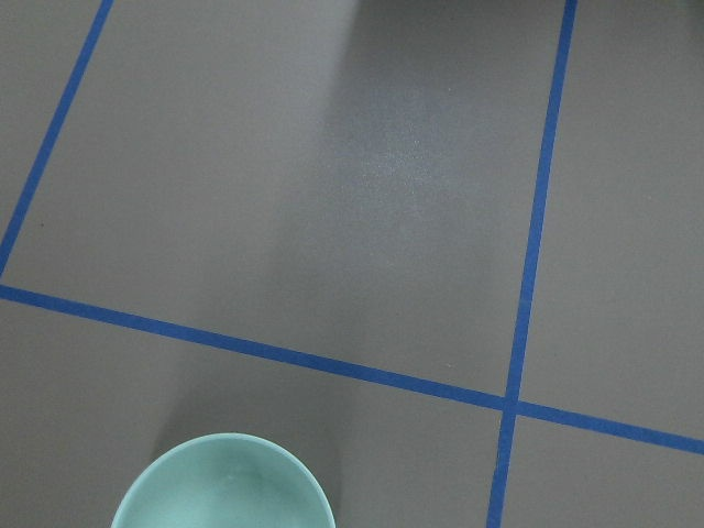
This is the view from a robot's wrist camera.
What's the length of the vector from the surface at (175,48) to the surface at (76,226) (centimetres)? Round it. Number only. 17
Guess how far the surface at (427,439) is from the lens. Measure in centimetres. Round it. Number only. 37
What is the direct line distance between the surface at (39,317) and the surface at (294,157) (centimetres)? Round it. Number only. 23
